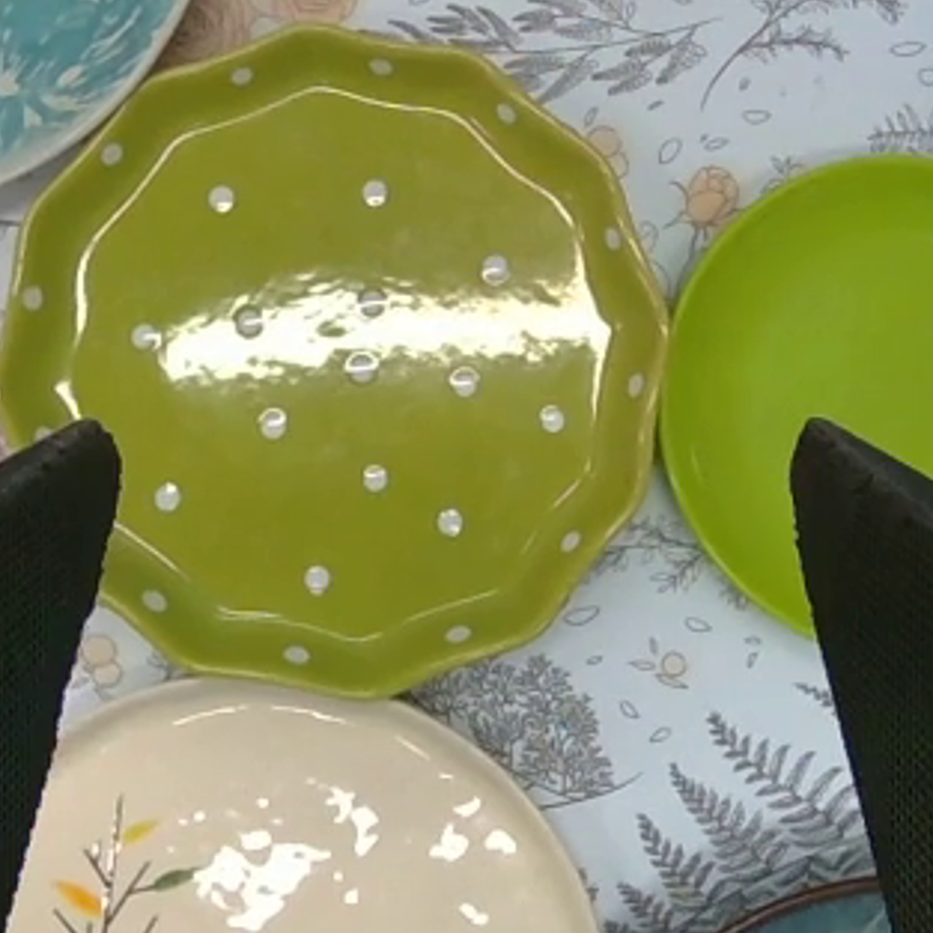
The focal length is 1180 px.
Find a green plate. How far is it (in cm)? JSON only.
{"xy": [344, 290], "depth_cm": 35.6}
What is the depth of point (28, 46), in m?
0.35
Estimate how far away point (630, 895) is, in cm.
35.2
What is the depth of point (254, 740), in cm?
34.4
